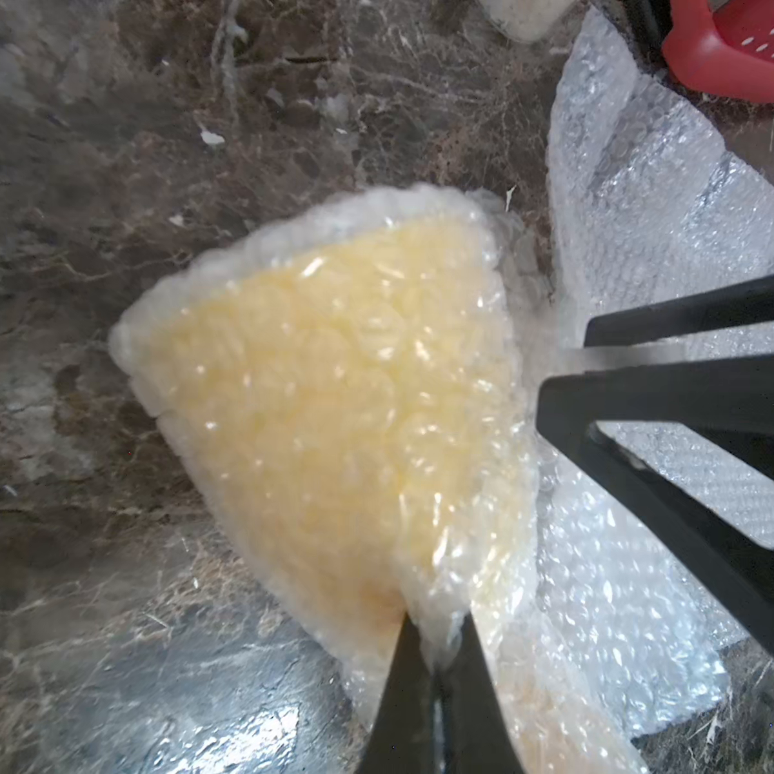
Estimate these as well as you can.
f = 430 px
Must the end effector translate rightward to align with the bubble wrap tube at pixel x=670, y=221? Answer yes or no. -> Yes.
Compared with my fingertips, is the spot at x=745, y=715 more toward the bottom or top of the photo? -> The spot at x=745, y=715 is nearer the bottom of the photo than the fingertips.
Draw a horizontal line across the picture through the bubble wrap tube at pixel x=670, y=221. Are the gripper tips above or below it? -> The gripper tips appear below the bubble wrap tube at pixel x=670, y=221 in the picture.
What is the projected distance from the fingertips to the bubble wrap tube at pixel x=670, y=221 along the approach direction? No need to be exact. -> The bubble wrap tube at pixel x=670, y=221 is 21 centimeters ahead.
